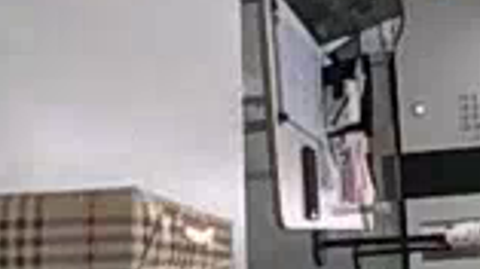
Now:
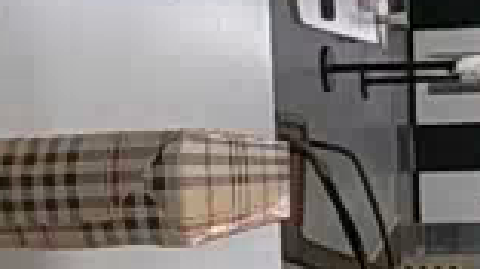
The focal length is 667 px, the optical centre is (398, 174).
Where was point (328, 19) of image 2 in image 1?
[312, 218]
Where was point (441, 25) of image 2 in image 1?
[434, 194]
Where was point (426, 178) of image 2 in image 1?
out of view
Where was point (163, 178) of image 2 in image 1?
out of view
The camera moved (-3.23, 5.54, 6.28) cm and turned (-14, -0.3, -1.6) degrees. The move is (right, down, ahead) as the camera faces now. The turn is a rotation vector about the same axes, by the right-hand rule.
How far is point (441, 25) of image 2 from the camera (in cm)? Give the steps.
In image 1: (434, 194)
Lens distortion: small
With the camera's turn undone = (434, 194) rotated by (14, 0.3, 1.6) degrees = (440, 30)
Parallax in y = 30 - 25 = 5 px, too small to triangulate
Depth ≈ 973.0 cm
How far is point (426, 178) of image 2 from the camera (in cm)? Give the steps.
In image 1: out of view, so can't triangulate
Depth ≈ 1002.4 cm
